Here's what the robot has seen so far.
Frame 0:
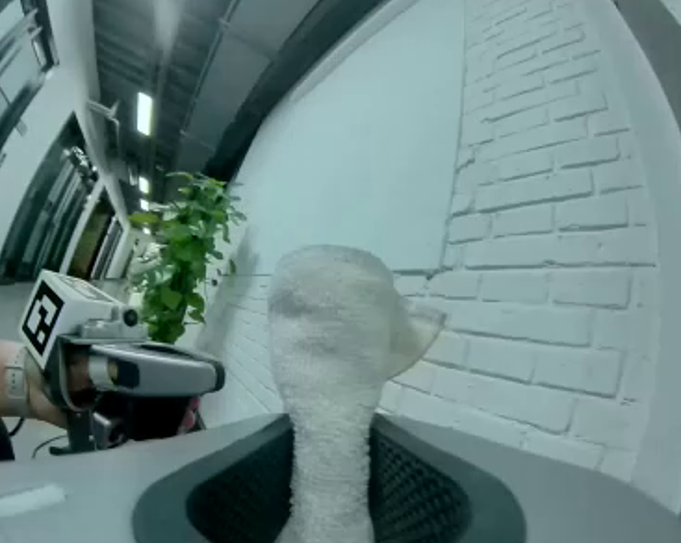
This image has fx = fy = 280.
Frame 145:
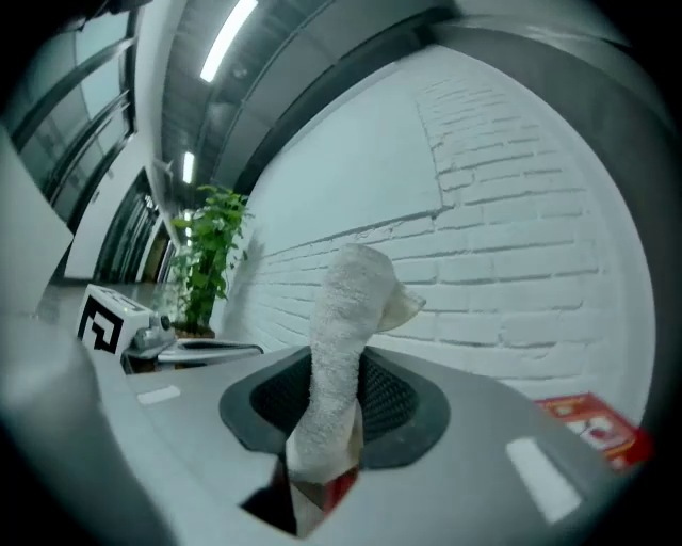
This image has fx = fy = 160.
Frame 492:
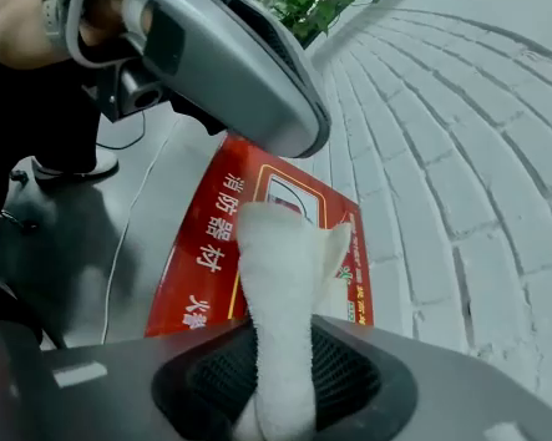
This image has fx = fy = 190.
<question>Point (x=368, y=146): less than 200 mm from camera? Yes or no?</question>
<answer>no</answer>
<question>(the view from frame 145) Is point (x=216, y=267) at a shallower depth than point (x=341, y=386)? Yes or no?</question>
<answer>no</answer>
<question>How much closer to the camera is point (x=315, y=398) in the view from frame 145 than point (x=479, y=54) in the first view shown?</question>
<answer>594 mm</answer>
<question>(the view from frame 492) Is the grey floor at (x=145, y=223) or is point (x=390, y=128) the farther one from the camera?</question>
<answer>the grey floor at (x=145, y=223)</answer>
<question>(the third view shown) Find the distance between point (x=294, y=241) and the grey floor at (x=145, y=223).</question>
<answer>approx. 686 mm</answer>
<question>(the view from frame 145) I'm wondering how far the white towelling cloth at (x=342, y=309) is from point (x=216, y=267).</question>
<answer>approx. 1343 mm</answer>
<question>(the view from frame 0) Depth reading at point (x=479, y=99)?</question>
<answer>approx. 634 mm</answer>
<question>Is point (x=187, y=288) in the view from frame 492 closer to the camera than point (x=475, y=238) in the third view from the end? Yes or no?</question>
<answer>yes</answer>
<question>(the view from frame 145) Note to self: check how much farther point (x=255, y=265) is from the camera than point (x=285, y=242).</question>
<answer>approx. 265 mm</answer>
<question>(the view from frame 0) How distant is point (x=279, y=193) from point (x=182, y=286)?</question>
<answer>approx. 767 mm</answer>
